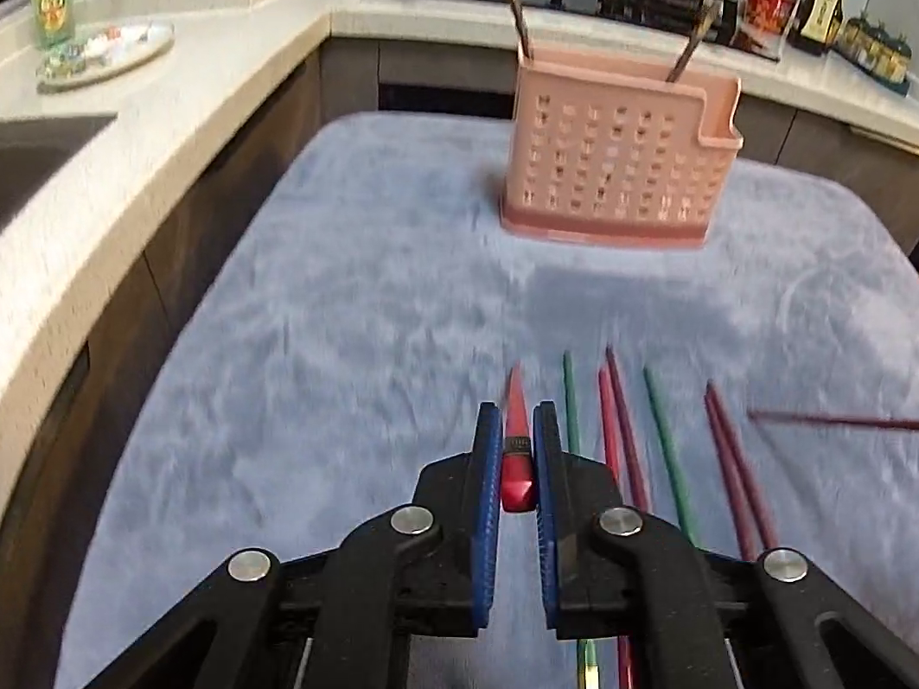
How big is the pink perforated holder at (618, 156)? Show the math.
Actual size ≈ 15.7 cm
Opposite edges: (613, 244), (636, 57)
Size in pixels = sqrt((636 - 613)^2 + (244 - 57)^2) = 188 px
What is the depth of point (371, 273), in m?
0.38
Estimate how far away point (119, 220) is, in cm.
28.8
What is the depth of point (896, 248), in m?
0.52
